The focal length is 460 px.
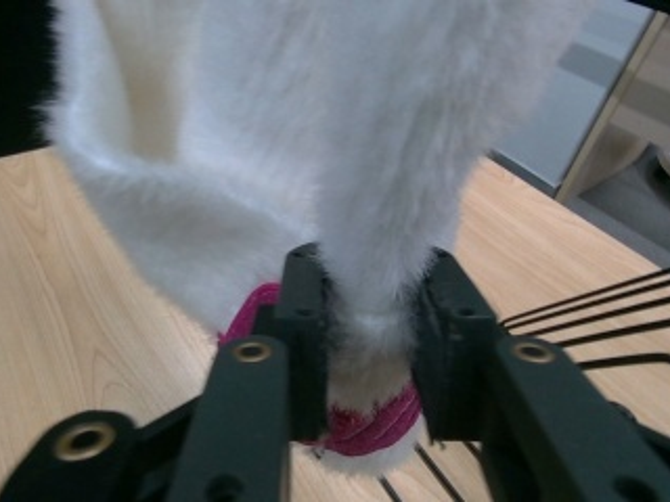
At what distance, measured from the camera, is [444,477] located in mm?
280

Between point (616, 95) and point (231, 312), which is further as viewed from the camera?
point (616, 95)

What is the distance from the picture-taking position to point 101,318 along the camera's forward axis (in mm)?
338

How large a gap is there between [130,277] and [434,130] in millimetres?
346

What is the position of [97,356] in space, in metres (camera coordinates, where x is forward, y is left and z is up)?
(0.315, 0.166, -0.074)

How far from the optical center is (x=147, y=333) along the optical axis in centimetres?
33.3

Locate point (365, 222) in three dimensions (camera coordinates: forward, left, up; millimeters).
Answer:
(90, -6, 6)

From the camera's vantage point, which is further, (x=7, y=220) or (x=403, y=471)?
(x=7, y=220)

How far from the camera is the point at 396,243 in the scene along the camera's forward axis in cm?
9.1

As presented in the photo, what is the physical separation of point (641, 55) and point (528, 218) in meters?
1.056

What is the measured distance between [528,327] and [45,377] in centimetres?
36.2

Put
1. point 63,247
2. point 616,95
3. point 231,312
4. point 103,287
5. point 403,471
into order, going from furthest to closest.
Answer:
1. point 616,95
2. point 63,247
3. point 103,287
4. point 403,471
5. point 231,312

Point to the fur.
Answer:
(304, 126)

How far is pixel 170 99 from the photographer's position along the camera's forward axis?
0.165 meters

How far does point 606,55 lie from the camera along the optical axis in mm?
1246

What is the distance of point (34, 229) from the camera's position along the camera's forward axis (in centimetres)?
39.7

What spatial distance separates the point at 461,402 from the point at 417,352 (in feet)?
0.050

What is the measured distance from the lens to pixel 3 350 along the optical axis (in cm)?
31.1
